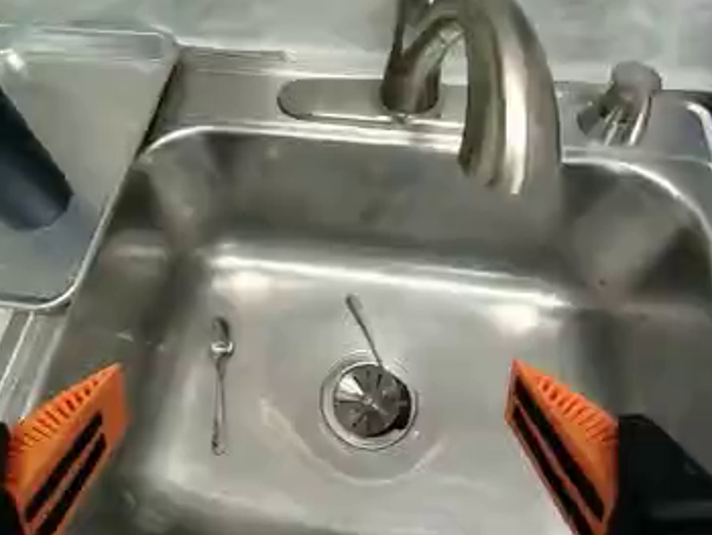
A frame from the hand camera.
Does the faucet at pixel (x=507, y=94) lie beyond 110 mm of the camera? Yep
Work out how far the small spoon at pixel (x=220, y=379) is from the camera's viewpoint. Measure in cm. It's roughly 58.2 cm from the lens.
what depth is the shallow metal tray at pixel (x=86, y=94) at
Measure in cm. It's roughly 50.7 cm from the lens.
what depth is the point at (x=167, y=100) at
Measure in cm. Around 50.4 cm.
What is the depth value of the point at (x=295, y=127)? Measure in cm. Looks like 49.3 cm.
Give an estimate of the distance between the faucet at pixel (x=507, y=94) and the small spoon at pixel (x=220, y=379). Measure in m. 0.466 m or so.
